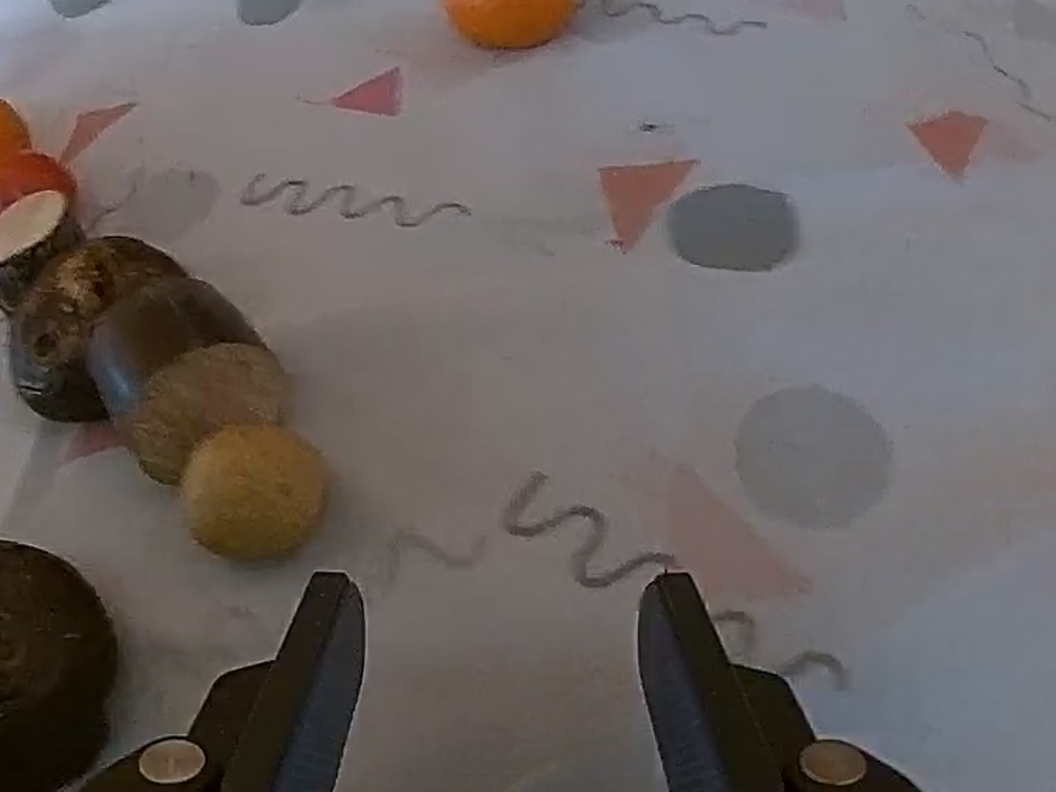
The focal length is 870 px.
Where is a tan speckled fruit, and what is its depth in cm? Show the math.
Location: (253, 489)
Edges: (254, 424), (254, 560)
Apparent size = 560 − 424 = 136 px
True size ≈ 2.5 cm
Depth = focal length × true size ÷ apparent size = 870 × 2.5 ÷ 136 = 16.0 cm
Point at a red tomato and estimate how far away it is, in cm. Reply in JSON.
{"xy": [17, 176], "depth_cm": 22.2}
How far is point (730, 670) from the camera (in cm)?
9.4
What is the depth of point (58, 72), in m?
0.30
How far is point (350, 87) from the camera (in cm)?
25.7
